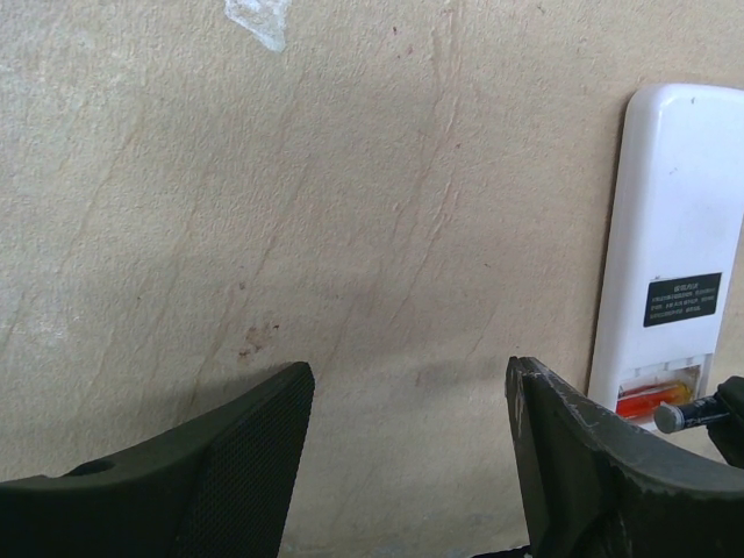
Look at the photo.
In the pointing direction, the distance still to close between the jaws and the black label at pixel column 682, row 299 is 3.7 cm.
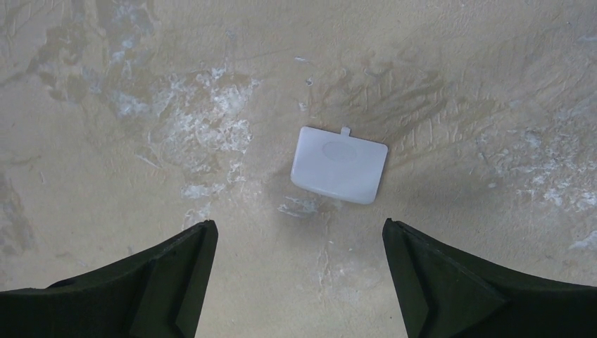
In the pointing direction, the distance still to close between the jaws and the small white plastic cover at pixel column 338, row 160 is 3.8 cm.
